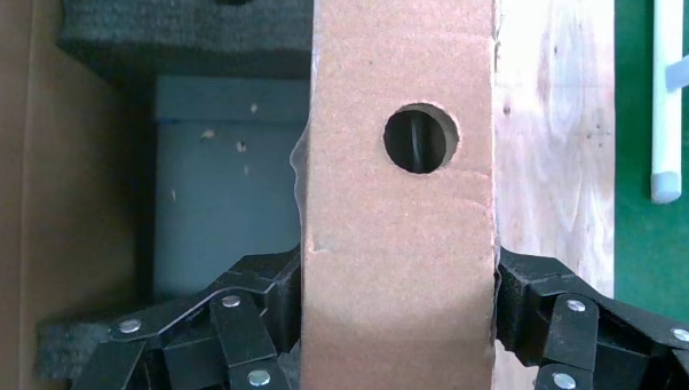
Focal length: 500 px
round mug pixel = not in the image
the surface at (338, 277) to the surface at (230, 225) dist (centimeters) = 36.7
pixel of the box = (401, 228)
